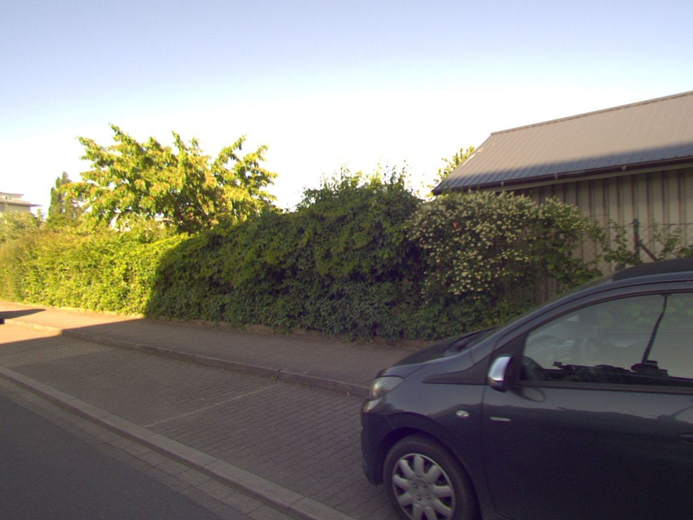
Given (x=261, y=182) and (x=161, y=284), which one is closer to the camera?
(x=161, y=284)

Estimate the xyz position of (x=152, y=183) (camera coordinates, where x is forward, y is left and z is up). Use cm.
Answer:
(1300, 511, 197)

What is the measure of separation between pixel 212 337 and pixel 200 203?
5640mm

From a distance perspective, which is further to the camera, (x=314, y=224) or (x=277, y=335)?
(x=277, y=335)

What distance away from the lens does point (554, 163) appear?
649cm

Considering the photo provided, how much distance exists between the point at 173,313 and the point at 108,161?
417 cm

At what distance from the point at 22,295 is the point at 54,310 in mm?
3261

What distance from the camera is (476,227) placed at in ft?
20.6

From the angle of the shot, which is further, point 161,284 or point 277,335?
point 161,284

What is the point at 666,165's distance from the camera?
217 inches

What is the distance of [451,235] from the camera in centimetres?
650

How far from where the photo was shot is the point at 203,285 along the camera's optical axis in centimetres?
1073

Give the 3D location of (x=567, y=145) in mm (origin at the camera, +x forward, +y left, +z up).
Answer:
(6932, -3135, 1578)

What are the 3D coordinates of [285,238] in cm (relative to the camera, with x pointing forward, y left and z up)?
(884, 111, 37)

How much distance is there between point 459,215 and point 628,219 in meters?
2.08

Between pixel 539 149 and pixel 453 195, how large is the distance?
1.52 metres

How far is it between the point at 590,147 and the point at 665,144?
36.4 inches

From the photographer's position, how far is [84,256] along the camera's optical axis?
49.6 ft

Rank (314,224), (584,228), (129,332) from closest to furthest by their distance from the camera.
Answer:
(584,228), (314,224), (129,332)

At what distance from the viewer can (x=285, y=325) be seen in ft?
28.9

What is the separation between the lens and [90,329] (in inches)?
454

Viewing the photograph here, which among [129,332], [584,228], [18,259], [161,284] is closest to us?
[584,228]

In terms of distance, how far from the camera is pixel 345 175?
803 cm
